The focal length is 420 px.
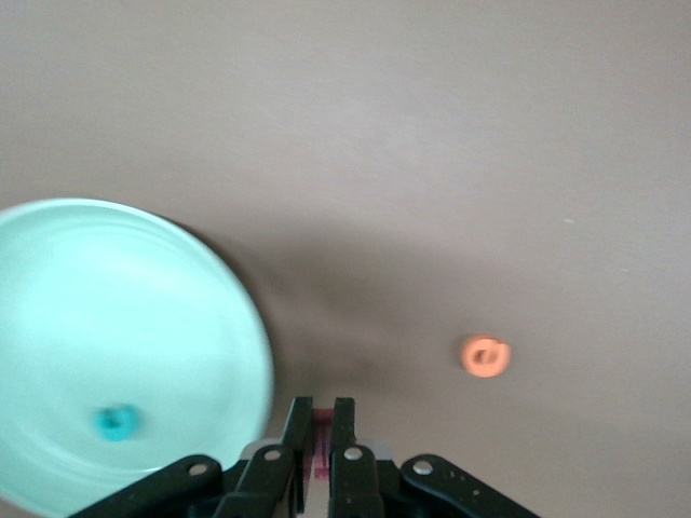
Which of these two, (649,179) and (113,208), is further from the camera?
(649,179)

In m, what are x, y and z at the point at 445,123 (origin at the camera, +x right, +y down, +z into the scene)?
(0.055, -0.080, 0.238)

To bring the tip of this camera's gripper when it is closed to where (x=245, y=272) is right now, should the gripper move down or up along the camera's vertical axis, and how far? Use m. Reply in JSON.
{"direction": "up", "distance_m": 0.057}

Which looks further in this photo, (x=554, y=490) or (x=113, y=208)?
(x=554, y=490)

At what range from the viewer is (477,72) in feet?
0.76

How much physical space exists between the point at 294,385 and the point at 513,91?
219 mm

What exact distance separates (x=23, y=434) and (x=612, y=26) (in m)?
0.42

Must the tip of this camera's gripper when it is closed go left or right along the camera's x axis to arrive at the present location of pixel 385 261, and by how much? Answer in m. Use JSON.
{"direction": "right", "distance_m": 0.033}

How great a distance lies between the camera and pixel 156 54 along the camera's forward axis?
23.1 centimetres

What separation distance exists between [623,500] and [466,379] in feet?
0.46

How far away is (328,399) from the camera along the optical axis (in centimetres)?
26.7

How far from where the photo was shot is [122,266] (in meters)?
0.25

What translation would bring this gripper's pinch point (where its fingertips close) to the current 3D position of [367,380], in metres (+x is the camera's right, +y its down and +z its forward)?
(0.022, 0.012, 0.100)

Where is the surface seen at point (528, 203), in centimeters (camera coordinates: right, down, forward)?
(10.6, -3.6, 24.5)

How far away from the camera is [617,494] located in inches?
10.97

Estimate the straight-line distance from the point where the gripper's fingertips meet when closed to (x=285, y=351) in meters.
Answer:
0.10

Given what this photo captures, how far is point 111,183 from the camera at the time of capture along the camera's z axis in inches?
9.60

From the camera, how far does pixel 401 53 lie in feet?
0.76

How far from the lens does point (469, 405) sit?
26.8cm

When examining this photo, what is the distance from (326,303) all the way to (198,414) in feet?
0.35

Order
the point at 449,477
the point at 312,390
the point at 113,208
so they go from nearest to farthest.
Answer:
1. the point at 449,477
2. the point at 113,208
3. the point at 312,390

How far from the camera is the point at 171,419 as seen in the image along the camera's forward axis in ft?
0.86

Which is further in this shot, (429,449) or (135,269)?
(429,449)

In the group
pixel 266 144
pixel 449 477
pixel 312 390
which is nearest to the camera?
pixel 449 477

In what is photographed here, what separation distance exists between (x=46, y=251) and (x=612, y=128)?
0.34m

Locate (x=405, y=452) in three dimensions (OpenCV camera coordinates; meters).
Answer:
(0.037, 0.124, 0.274)

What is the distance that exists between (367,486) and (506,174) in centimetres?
19.8
